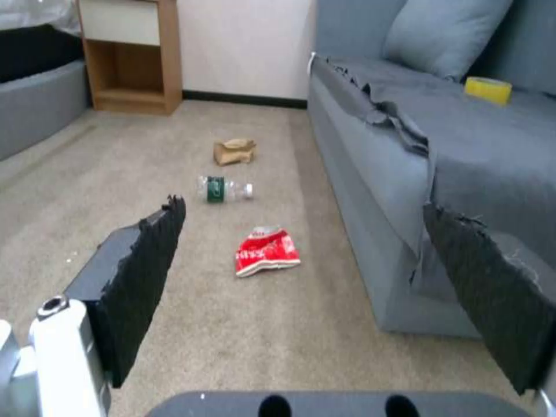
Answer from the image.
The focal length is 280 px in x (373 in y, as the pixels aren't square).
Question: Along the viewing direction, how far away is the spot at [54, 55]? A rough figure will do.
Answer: 127 cm

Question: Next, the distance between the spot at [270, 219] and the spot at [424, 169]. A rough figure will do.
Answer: 52 cm

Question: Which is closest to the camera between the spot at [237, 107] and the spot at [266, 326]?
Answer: the spot at [266, 326]

